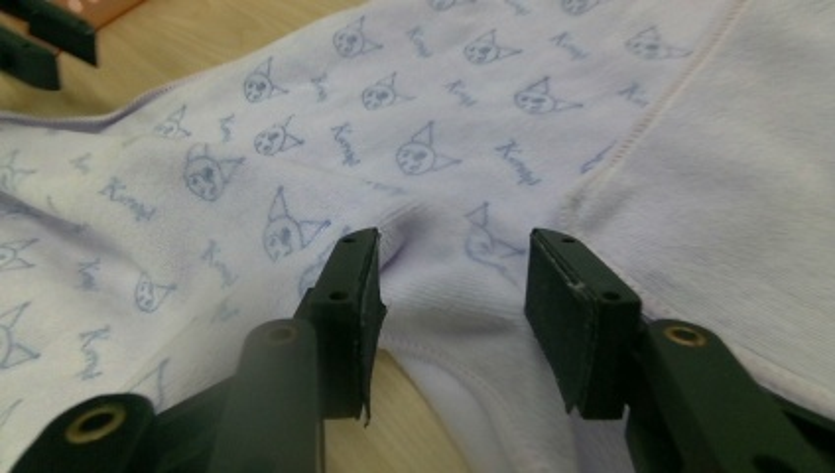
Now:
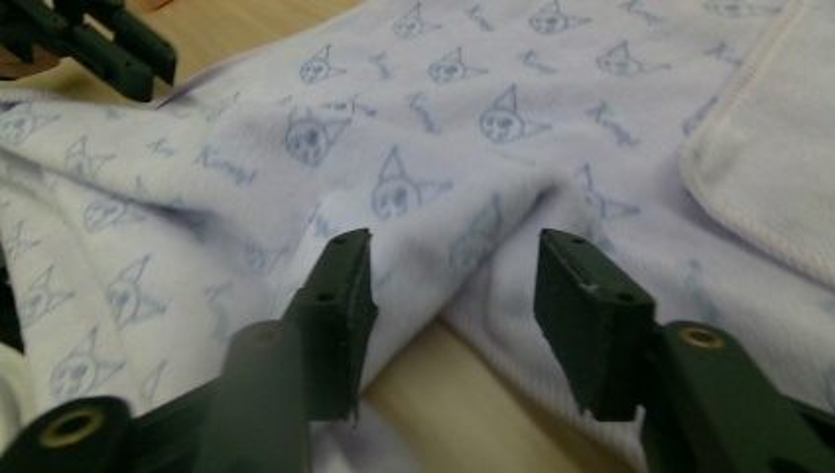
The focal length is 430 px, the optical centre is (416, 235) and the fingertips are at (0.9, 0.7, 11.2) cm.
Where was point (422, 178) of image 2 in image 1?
[303, 218]
